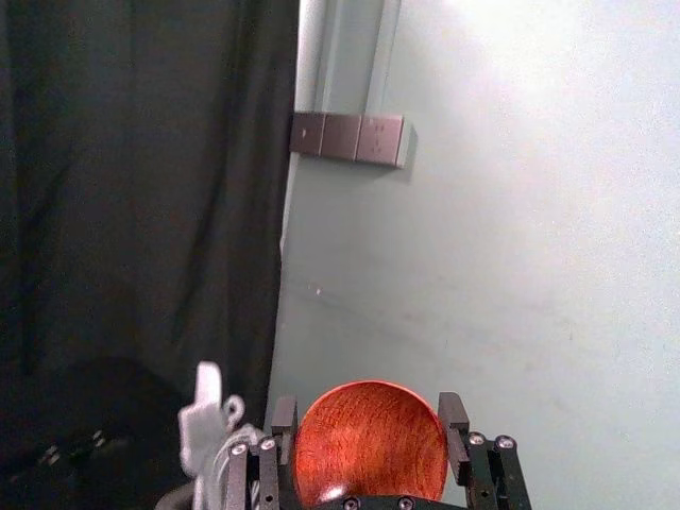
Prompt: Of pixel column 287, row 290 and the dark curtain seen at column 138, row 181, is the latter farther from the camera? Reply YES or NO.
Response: NO.

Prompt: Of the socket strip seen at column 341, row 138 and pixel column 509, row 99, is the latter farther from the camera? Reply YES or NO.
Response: NO.

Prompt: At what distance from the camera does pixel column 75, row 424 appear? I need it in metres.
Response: 0.645 m.

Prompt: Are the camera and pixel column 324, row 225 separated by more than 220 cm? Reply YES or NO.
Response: NO.

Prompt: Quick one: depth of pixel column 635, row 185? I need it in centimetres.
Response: 59.8 cm.

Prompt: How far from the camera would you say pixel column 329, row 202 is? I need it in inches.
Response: 35.5 in.

